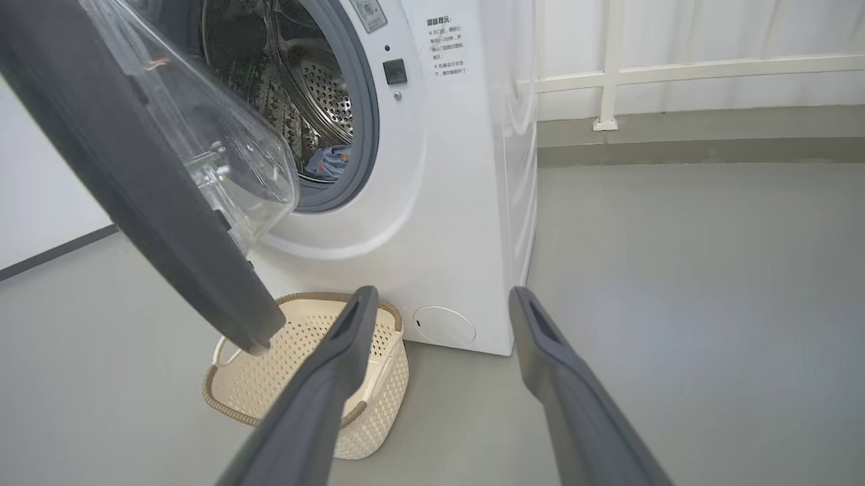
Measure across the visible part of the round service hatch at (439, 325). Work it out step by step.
Physical size ≈ 10.3 cm
Endpoints: (414, 321), (475, 331)
Apparent size = √((475 - 414)² + (331 - 321)²) = 62 px
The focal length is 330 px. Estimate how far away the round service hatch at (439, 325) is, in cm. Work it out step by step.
Depth = focal length · physical size / apparent size = 330 · 10.3 / 62 = 54.8 cm
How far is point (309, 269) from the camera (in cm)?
56.2
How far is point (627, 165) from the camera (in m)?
1.033
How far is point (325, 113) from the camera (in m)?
0.709
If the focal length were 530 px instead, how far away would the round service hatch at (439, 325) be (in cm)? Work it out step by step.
Depth = focal length · physical size / apparent size = 530 · 10.3 / 62 = 88.0 cm
